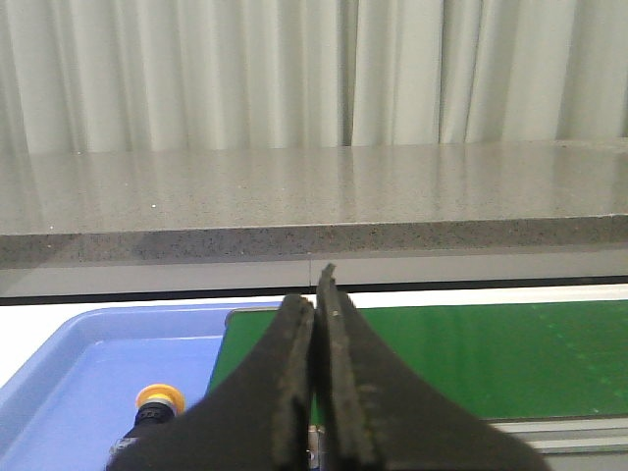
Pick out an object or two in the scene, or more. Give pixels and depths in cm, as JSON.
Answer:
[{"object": "button", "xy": [160, 392], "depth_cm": 39.1}, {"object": "blue tray", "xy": [69, 377], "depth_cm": 47.1}]

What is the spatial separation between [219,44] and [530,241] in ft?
2.579

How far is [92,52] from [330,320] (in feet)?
3.828

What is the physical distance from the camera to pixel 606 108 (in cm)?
113.5

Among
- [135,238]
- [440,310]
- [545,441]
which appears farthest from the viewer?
[135,238]

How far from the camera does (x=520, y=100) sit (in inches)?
45.35

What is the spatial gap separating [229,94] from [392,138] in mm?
401

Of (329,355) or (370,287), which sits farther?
(370,287)

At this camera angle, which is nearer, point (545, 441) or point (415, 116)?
point (545, 441)

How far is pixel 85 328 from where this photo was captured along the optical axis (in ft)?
1.698

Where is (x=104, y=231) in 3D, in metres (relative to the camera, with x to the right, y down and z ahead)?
(-0.262, 0.022, 0.602)

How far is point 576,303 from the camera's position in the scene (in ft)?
1.440

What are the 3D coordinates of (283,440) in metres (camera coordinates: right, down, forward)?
(-0.004, 0.028, 0.060)

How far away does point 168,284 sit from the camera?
2.064 feet

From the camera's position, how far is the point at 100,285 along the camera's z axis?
2.055 feet

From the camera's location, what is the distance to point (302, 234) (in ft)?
1.986

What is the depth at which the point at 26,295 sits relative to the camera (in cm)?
63.0

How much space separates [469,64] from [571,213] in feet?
1.984
